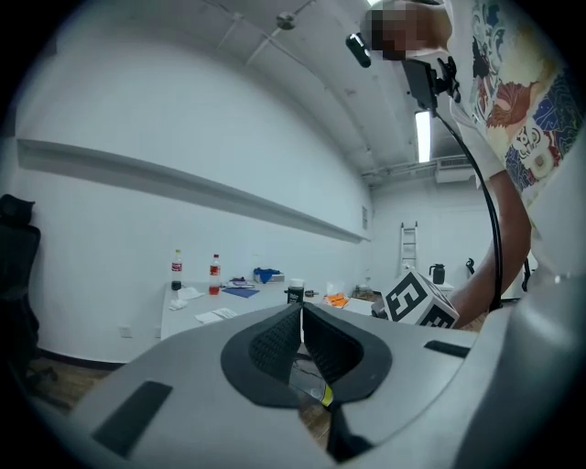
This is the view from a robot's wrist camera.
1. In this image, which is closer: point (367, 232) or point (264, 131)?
Point (264, 131)
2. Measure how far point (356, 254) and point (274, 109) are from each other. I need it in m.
2.83 m
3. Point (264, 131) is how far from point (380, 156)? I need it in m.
2.54 m
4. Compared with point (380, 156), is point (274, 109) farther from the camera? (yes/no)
No
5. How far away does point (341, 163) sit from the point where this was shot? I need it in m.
2.23 m
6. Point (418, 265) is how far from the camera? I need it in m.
2.51 m
